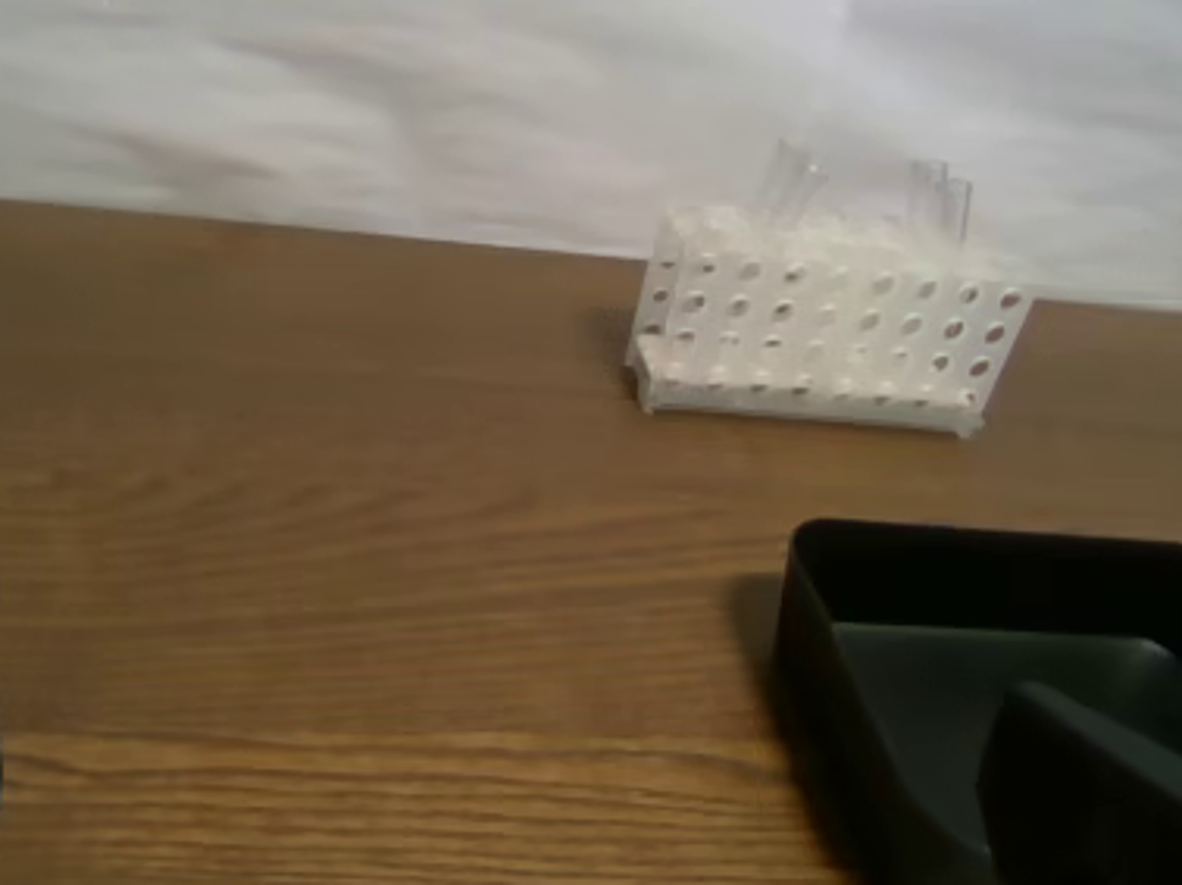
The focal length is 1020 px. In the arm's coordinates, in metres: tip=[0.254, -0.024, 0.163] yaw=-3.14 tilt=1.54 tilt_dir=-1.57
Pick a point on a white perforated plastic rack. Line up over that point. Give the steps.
White perforated plastic rack: pixel (820, 320)
Going straight down, the gripper lands: below the picture
Error right in the picture ≈ 0.153 m
Error up in the picture ≈ 0.376 m
Picture right, in the arm's axes = (cos(yaw), sin(yaw)) = (cos(-3.14), sin(-3.14)) = (-1.000, -0.002)
Picture up, in the arm's axes = (-sin(yaw), cos(yaw)) = (0.002, -1.000)
Move = error right × picture right + error up × picture up = 0.153 × (-1.000, -0.002) + 0.376 × (0.002, -1.000) = (-0.152, -0.376) m
Target = tip + move = (0.254, -0.024) + (-0.152, -0.376) = (0.102, -0.400) m
Length of the move = √((-0.152)² + (-0.376)²) = 0.406 m
Lined up to begin with (within 0.02 m)? 0.406 ≥ 0.02, so no
